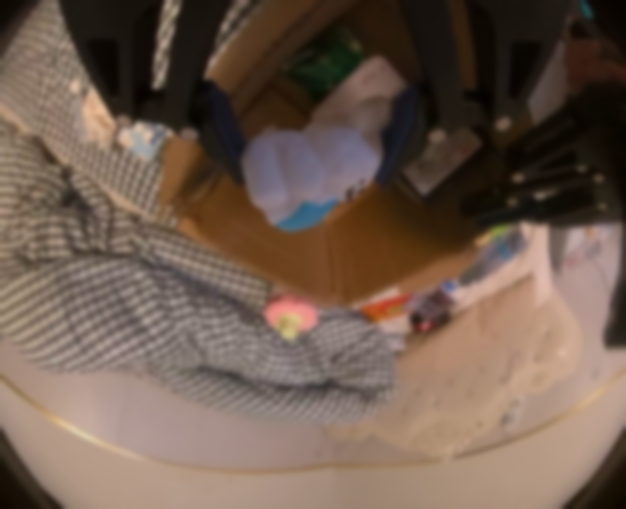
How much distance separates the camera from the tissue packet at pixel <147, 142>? 246 mm
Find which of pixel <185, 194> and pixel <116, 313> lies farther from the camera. Pixel <116, 313>
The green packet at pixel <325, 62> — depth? 188 mm
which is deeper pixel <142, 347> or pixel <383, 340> Pixel <383, 340>
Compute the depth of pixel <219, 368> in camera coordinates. 424 mm
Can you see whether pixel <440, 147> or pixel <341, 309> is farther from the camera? Pixel <341, 309>
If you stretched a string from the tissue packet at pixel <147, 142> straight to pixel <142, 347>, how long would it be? 291 mm
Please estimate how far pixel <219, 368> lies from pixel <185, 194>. 384 mm
